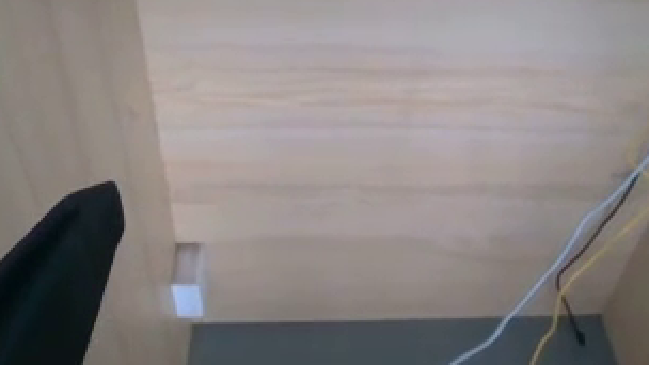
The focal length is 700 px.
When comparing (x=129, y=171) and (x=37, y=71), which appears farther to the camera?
(x=129, y=171)

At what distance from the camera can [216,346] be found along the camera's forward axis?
1191mm

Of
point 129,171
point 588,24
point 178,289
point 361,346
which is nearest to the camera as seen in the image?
point 129,171

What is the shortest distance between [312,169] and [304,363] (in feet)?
1.166

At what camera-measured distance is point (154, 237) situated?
35.61 inches

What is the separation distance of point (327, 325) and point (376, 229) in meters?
0.230

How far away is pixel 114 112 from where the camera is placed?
70.5 cm

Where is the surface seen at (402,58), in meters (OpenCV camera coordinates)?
(0.093, -0.144, 0.901)

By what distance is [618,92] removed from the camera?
3.139ft

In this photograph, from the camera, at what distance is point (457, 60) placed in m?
0.907

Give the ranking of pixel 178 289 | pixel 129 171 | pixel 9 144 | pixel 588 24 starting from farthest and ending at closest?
1. pixel 178 289
2. pixel 588 24
3. pixel 129 171
4. pixel 9 144

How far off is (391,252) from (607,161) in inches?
13.45

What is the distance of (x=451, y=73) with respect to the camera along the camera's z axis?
0.918 metres

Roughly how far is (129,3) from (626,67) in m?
0.602

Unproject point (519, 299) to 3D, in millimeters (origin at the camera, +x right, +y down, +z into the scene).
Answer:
(331, 206, 1230)

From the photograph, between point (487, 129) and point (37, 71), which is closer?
point (37, 71)

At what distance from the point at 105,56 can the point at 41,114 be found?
0.631ft

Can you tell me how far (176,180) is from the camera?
3.265 feet

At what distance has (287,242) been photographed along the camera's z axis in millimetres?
1096

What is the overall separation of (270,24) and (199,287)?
1.315ft

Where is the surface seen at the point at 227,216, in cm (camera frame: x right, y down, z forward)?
(-13.9, 5.5, 104.9)

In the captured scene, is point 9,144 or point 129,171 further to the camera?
point 129,171

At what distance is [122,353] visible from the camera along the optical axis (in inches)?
28.93
